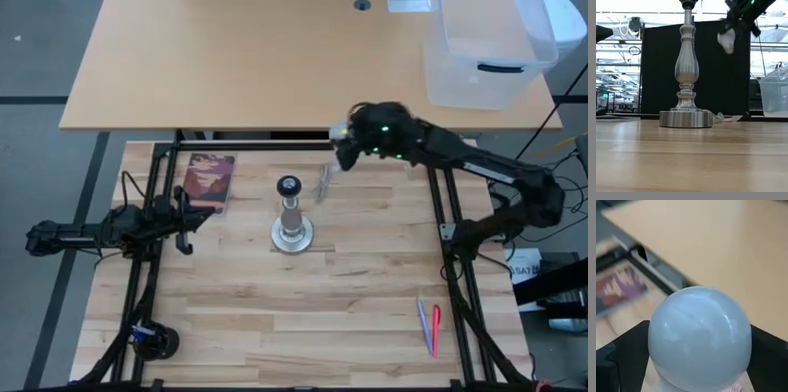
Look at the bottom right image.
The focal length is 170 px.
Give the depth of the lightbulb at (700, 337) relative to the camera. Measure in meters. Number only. 0.076
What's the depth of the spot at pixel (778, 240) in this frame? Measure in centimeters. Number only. 65.0
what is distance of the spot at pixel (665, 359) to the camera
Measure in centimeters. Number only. 8.0
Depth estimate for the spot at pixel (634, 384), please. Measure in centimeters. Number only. 7.2
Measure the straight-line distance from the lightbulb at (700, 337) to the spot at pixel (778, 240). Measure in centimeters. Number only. 68.9
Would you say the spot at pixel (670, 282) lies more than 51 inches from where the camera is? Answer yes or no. no
